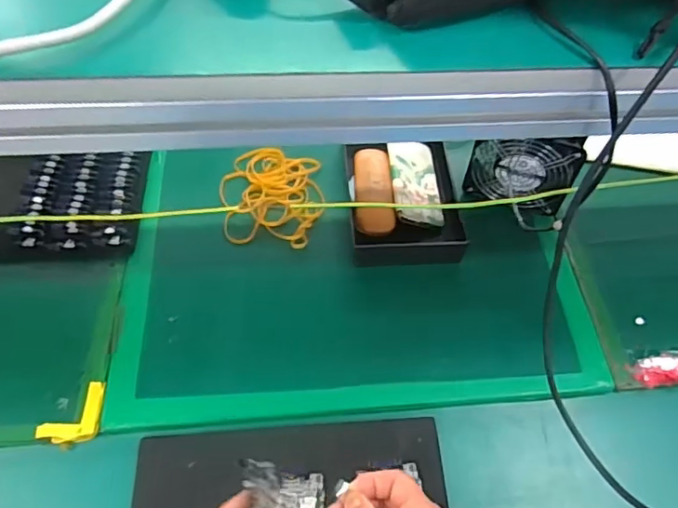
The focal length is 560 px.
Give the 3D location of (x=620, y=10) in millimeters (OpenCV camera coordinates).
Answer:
(185, -160, 351)

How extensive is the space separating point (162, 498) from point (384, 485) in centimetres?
33.3

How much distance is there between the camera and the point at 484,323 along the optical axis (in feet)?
2.547

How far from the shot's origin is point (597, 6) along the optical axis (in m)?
0.358

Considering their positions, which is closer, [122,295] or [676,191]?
[122,295]

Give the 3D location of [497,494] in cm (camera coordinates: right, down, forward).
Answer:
(19.7, 29.8, 69.7)

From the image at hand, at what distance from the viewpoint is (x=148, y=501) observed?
2.047 feet

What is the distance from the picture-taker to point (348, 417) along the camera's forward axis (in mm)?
685

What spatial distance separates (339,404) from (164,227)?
0.354 metres

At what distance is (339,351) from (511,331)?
24.2cm

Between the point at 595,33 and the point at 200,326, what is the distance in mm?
575

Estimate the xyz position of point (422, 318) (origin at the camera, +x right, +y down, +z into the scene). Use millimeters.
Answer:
(116, 89, 767)

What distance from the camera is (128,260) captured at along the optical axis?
2.566 ft

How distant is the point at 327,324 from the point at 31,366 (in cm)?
36.8

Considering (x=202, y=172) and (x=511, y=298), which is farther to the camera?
(x=202, y=172)

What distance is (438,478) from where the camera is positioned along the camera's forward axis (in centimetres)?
65.0

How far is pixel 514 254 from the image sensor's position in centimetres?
80.7

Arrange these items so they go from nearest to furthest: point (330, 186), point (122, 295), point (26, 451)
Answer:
point (26, 451) → point (122, 295) → point (330, 186)

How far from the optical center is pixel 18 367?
2.318ft

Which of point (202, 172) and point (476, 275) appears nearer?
point (476, 275)

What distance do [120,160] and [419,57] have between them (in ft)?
2.001

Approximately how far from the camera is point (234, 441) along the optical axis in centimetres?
65.1

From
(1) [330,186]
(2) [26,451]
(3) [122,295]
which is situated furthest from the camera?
(1) [330,186]
